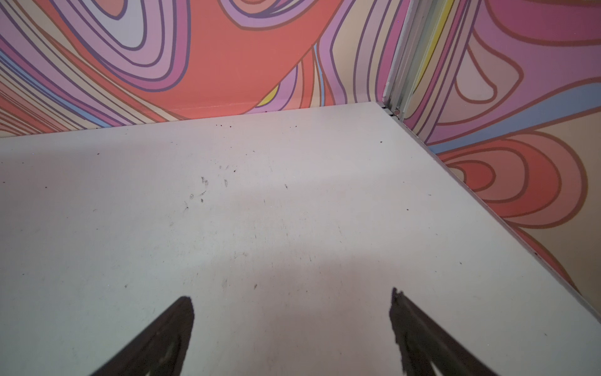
What is the Euclidean distance between the spot at (x=274, y=85) and the spot at (x=281, y=156)? I need it in millimetres. Just the number.
169
From this vantage point, how far off is the spot at (x=133, y=40)? I need it in millimetres. Just the number.
318
Distance of the spot at (x=136, y=155) relative to the spot at (x=133, y=40)? I need it in millimetres. Just the number.
169
